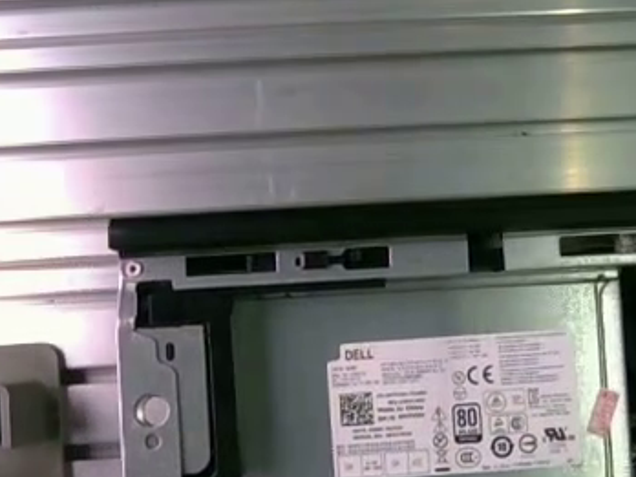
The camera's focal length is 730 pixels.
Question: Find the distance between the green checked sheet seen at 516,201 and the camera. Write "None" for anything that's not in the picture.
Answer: None

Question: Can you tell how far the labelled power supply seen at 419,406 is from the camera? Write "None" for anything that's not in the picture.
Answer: About 8.6 inches.

